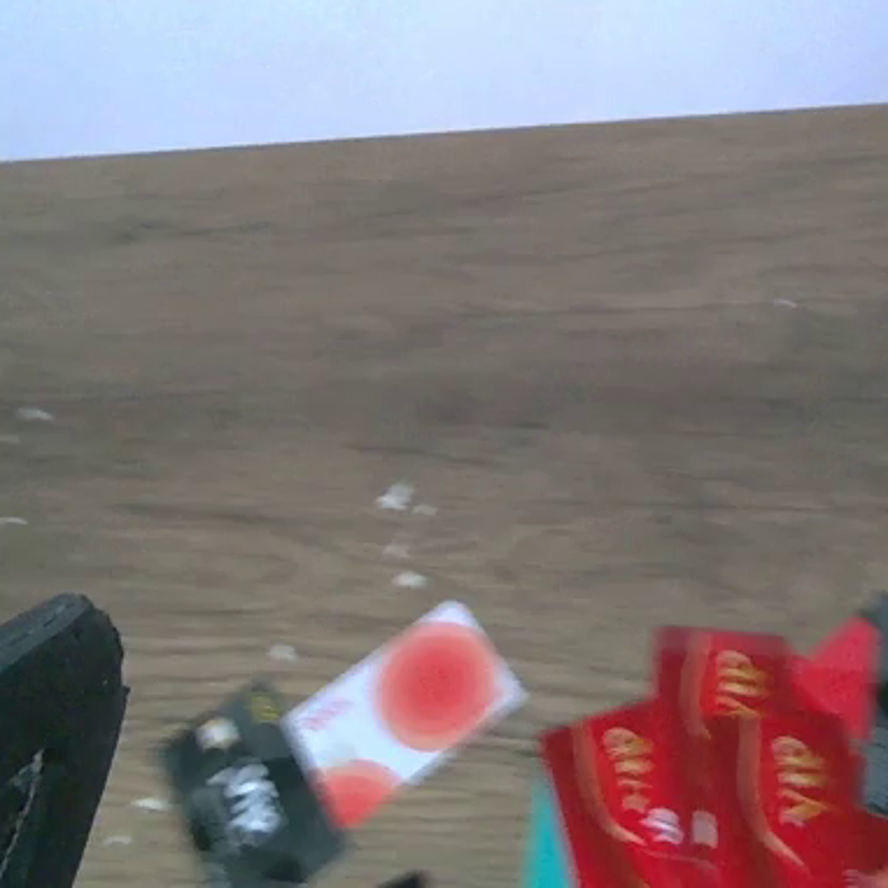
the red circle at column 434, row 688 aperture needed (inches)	2.1
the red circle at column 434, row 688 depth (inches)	15.0
